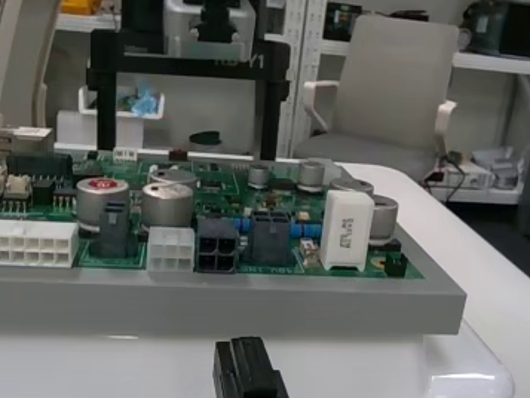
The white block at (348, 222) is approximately 0.016 m in width.
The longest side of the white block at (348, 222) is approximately 0.025 m.
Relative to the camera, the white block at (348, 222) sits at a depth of 0.188 m.
